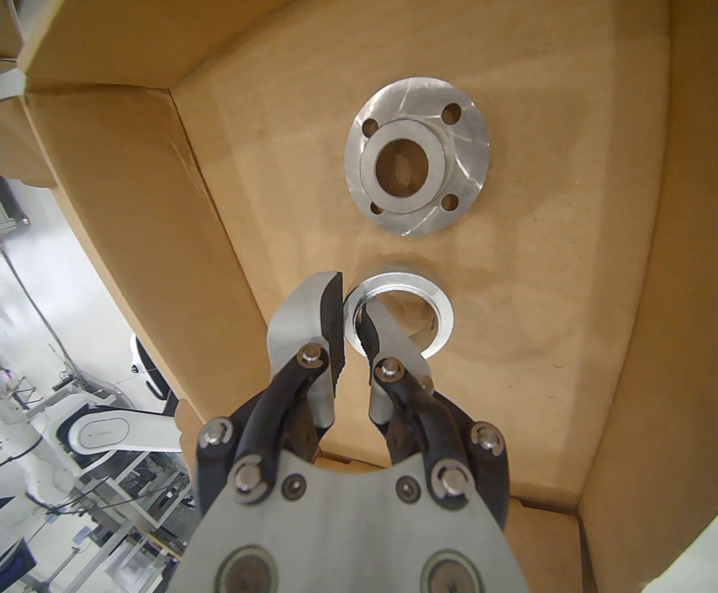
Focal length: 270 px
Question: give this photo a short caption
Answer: gripper reaching for metal parts in a box

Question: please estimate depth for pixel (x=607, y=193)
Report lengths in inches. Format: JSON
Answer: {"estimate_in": 3.4}

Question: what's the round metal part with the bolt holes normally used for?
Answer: it's normally used for bolting pipes or other parts together.

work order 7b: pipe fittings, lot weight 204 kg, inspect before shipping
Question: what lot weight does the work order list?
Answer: the work order lists a lot weight of 204 kg.

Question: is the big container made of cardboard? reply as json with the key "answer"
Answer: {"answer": "yes"}

